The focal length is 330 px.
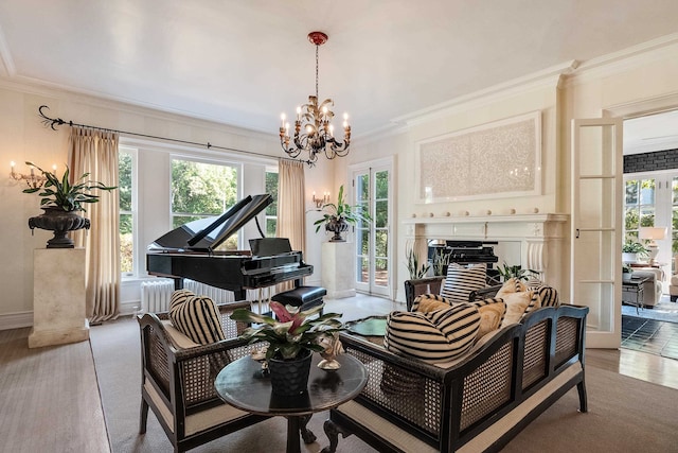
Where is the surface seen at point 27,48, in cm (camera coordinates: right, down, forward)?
(-300, -171, 319)

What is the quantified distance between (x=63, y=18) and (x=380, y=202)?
4701 mm

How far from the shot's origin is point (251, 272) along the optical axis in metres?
3.48

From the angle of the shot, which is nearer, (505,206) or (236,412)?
(236,412)

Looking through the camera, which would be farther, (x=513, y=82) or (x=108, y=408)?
(x=513, y=82)

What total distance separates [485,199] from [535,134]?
939 mm

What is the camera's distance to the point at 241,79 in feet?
12.5

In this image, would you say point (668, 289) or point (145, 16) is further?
point (668, 289)

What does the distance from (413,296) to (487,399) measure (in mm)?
2023

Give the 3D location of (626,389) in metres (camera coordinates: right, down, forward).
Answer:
(2.24, 1.27, 2.58)

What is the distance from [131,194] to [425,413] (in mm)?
4942

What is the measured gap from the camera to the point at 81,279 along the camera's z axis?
372 cm

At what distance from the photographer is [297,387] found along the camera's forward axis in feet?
4.13

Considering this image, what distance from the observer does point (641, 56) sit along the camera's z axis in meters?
3.21

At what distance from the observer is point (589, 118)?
3.55m

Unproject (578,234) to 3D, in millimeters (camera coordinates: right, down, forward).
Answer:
(2552, 90, 3521)

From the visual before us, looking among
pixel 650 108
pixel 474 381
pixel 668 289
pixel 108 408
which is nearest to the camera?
pixel 474 381

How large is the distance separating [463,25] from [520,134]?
1727mm

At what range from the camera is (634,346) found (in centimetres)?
352

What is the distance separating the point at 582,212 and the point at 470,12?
96.6 inches

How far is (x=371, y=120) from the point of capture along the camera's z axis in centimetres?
534

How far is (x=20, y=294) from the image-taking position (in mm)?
4039

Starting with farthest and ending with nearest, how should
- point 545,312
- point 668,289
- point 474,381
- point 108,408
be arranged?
point 668,289 > point 108,408 > point 545,312 > point 474,381
